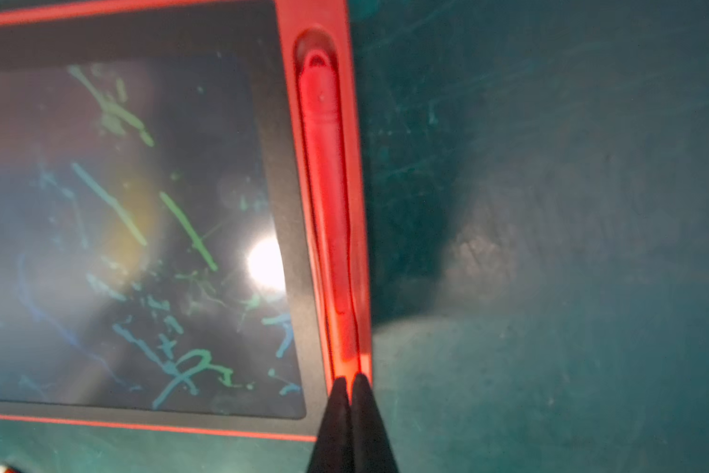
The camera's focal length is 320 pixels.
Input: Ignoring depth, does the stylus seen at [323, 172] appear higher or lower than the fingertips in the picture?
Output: higher
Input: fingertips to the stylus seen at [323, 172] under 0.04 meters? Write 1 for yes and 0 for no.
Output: 0
